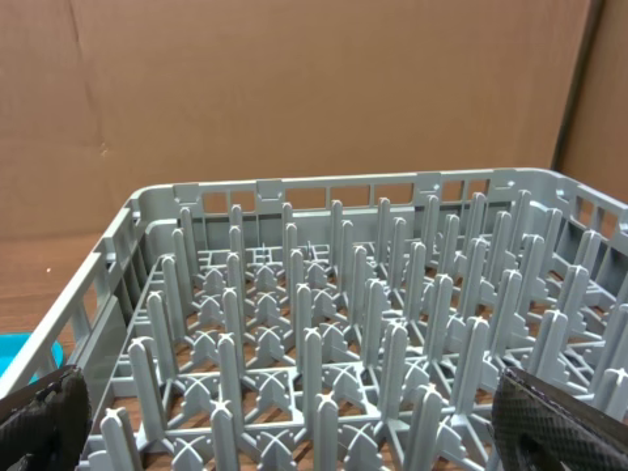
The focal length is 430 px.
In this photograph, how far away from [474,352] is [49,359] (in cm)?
25.9

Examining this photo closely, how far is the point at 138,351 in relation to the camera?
242 millimetres

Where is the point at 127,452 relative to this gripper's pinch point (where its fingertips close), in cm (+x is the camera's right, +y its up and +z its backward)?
(-8.4, -7.0, -10.5)

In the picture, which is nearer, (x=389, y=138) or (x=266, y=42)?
(x=266, y=42)

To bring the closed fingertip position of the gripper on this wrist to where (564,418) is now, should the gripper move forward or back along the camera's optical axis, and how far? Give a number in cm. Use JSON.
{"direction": "back", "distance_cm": 2.1}

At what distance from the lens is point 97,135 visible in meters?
0.532

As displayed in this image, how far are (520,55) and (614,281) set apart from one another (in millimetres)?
321

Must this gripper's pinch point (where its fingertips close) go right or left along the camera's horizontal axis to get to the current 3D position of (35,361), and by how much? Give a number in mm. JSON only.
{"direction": "left", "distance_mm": 147}

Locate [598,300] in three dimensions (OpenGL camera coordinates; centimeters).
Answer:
(27.2, -6.2, -42.0)

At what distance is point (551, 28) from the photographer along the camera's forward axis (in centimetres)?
56.7

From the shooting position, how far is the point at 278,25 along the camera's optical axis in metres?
0.512

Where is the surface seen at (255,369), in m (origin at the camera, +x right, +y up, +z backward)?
(-0.047, -0.107, -0.338)

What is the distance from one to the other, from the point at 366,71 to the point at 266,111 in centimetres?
14.1

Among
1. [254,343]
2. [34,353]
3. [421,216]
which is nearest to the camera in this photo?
[34,353]

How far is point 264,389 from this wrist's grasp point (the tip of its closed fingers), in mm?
216

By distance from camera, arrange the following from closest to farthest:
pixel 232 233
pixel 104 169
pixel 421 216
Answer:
pixel 232 233 → pixel 421 216 → pixel 104 169

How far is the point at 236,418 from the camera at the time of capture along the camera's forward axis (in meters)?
0.259

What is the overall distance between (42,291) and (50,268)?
0.050 m

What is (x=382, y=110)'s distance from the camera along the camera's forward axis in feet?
1.900

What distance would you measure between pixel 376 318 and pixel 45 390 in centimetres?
26.6

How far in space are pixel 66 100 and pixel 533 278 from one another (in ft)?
1.870

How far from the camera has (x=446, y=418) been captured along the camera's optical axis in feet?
0.936

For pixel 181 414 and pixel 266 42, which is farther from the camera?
pixel 266 42

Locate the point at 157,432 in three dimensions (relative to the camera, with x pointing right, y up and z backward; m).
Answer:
(-0.101, -0.127, -0.267)

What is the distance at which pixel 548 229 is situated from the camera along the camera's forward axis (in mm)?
491

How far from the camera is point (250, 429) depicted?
0.279 metres

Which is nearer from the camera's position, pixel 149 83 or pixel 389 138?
pixel 149 83
